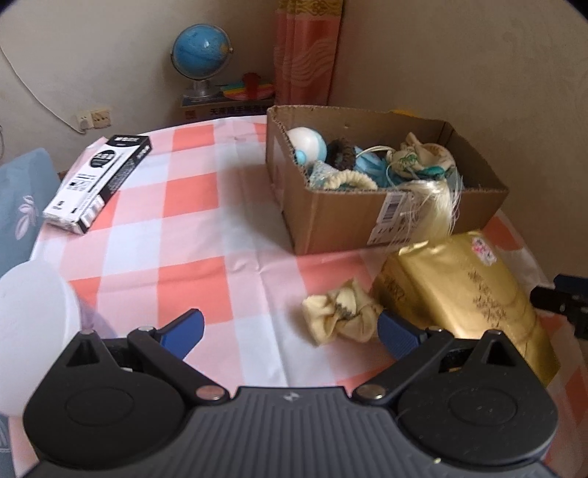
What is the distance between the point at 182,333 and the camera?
110 millimetres

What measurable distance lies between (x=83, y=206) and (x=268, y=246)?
192 millimetres

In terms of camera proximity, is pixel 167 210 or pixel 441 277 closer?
pixel 441 277

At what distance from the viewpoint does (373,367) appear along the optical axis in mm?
167

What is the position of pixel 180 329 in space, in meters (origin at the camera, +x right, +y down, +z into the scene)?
(-0.048, 0.035, 0.108)

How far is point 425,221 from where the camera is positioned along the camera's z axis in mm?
180

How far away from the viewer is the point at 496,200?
215 millimetres

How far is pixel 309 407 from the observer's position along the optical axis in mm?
55

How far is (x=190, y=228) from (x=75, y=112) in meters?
1.19

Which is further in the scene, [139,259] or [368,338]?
[139,259]

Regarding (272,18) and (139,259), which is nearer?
(139,259)

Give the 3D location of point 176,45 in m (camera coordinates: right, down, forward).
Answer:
(-0.389, -0.683, 0.679)

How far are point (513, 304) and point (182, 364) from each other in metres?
0.19

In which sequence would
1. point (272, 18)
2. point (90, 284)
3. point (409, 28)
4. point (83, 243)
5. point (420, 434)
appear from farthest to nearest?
point (272, 18) → point (409, 28) → point (83, 243) → point (90, 284) → point (420, 434)

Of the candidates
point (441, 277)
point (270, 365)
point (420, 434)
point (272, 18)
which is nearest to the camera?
point (420, 434)

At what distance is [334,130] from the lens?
0.27 meters

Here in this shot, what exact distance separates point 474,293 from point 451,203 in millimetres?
76

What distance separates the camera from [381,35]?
1.475 ft

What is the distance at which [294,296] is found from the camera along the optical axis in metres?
0.20

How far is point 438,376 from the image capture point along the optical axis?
61 mm

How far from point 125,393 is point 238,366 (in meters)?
0.12

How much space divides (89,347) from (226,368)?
0.10 meters

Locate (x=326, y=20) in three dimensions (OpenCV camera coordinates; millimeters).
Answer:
(95, -618, 548)
